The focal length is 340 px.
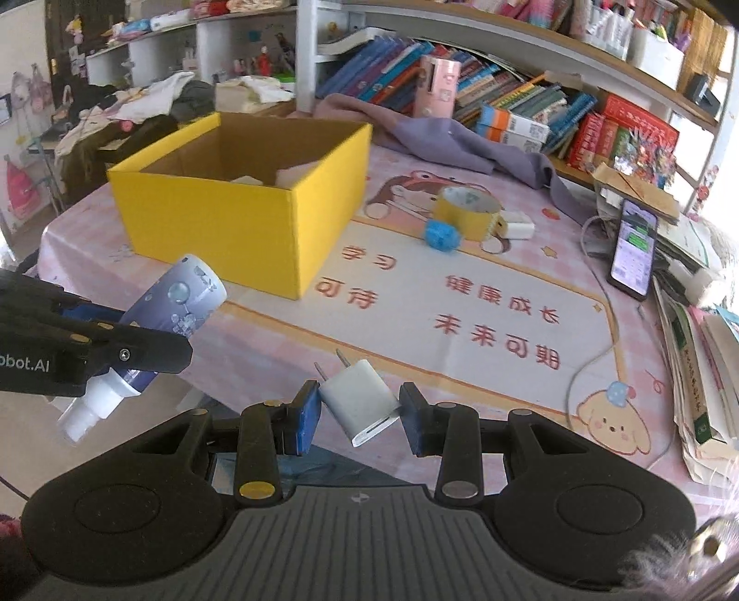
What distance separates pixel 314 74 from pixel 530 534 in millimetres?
861

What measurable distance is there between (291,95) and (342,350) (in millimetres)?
588

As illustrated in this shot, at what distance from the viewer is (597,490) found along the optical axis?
48 millimetres

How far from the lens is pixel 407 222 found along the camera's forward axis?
44.1cm

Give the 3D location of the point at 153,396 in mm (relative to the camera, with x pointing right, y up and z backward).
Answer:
(-682, -294, -973)

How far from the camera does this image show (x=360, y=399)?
130 millimetres

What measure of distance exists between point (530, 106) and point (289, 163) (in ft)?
1.770

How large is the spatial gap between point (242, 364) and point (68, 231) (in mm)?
402

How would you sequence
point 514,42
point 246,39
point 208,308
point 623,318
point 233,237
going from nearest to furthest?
point 208,308 < point 233,237 < point 623,318 < point 514,42 < point 246,39

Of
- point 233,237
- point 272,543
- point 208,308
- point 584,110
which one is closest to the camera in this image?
point 272,543

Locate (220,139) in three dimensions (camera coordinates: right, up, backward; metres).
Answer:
(-0.208, 0.253, -0.445)

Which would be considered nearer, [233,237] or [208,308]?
[208,308]

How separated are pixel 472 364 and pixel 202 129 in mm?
452

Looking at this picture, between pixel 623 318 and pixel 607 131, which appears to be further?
pixel 607 131

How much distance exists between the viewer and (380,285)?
351 mm

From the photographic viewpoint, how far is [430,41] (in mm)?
586

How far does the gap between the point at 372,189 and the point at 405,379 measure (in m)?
0.326

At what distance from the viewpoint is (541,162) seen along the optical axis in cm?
55.2

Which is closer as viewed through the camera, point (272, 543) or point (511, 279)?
point (272, 543)

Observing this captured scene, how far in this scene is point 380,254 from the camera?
1.267ft

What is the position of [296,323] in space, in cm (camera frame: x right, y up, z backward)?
(-5.6, -1.4, -30.8)

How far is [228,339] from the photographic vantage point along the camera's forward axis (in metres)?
0.298

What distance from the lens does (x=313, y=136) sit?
406mm
